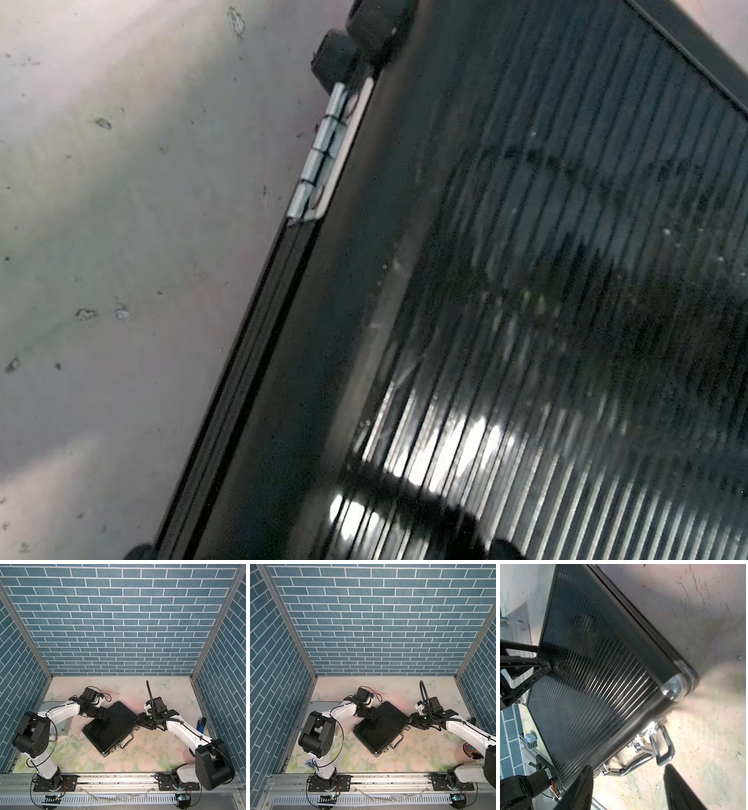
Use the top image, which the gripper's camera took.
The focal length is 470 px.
1. Depth of the black case at pixel 642,233 from the viewer?
10.8 centimetres.
2. how much left or right till im lined up with the black case at pixel 642,233
Right 7.2 centimetres.
3. In its own camera frame, must the tool tip rise or drop to point straight at the black case at pixel 642,233?
Up.
